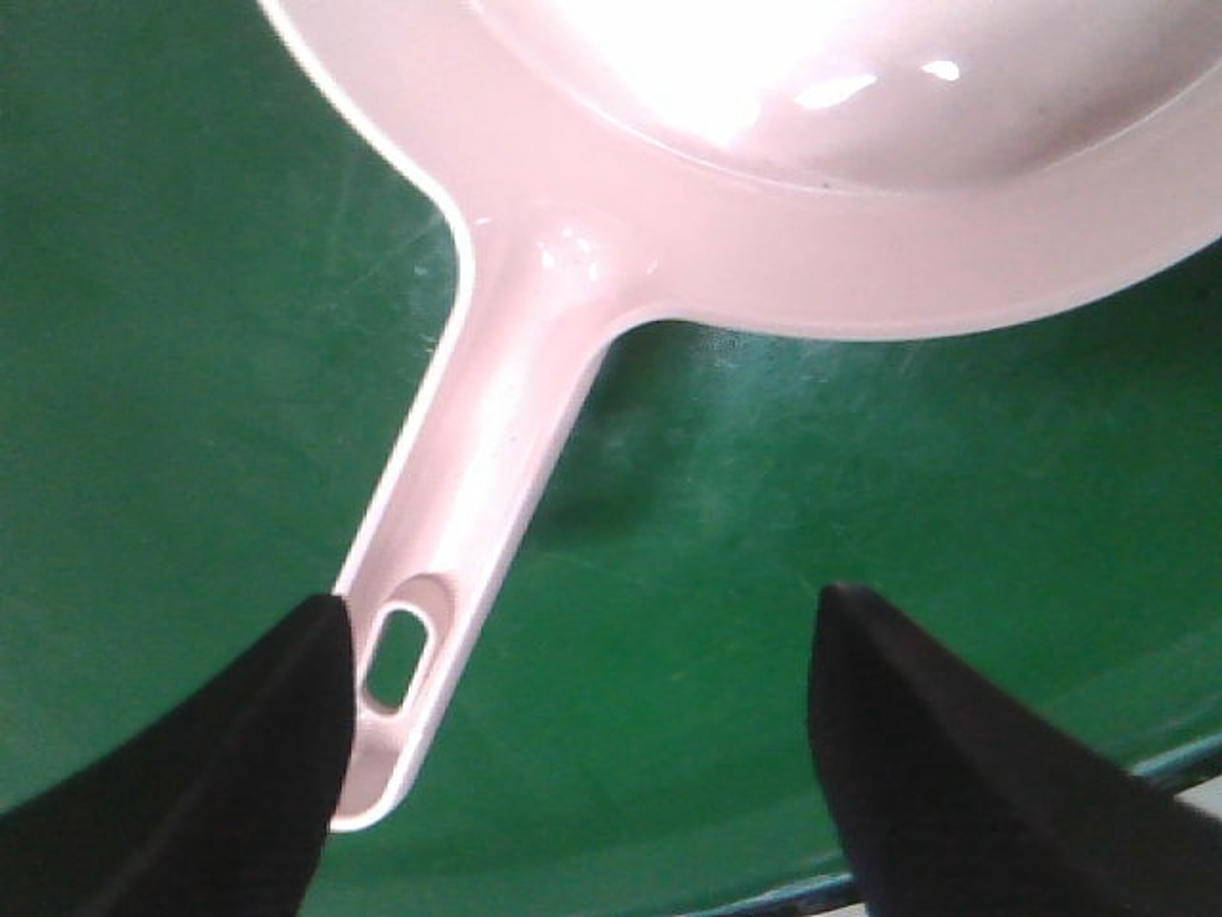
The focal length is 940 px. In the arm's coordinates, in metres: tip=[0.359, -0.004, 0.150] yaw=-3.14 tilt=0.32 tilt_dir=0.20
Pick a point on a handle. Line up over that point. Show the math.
Handle: pixel (558, 285)
Spot straight below the gripper: (742, 327)
Gap right in the image ≈ -0.024 m
Gap up in the image ≈ 0.028 m
Image right, in the arm's axes = (cos(yaw), sin(yaw)) = (cos(-3.14), sin(-3.14)) = (-1.000, -0.002)
Image up, in the arm's axes = (-sin(yaw), cos(yaw)) = (0.002, -1.000)
Move = gap right × image right + gap up × image up = -0.024 × (-1.000, -0.002) + 0.028 × (0.002, -1.000) = (0.024, -0.028) m
Target = tip + move = (0.359, -0.004) + (0.024, -0.028) = (0.383, -0.032) m
Length of the move = √(0.024² + (-0.028)²) = 0.037 m
Lined up before the move (within 0.02 m)? 0.037 ≥ 0.02, so no
